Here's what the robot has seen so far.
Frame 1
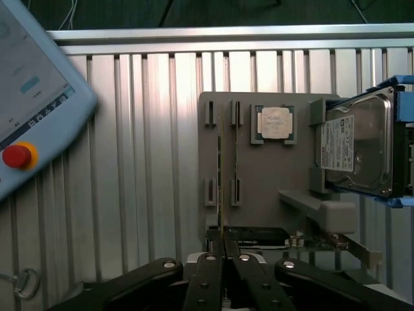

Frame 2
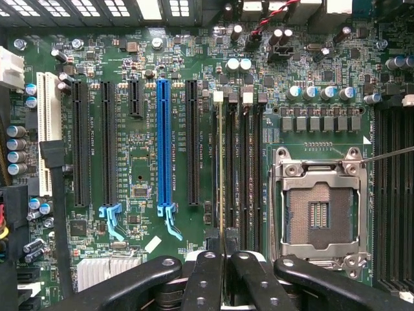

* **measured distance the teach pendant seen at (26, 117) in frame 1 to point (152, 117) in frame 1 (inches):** 6
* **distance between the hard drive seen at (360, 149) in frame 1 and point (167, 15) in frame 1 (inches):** 46
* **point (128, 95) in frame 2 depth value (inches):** 7
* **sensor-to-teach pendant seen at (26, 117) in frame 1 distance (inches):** 13
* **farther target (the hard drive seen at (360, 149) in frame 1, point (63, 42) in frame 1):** point (63, 42) in frame 1
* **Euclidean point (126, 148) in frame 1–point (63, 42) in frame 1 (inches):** 7
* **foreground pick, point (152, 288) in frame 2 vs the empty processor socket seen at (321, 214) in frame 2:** point (152, 288) in frame 2
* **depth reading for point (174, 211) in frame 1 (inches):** 15
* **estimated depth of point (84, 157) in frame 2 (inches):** 7
